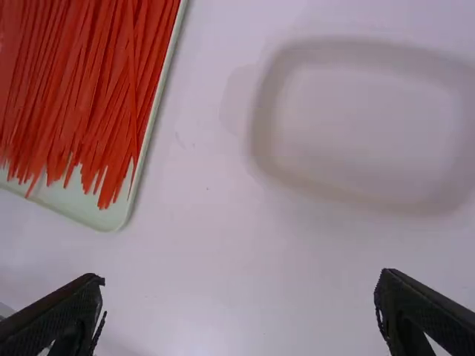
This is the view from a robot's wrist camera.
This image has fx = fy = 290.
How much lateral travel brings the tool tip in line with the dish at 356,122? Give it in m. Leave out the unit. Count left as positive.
-0.107
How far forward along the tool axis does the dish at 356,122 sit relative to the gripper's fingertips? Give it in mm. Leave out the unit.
194
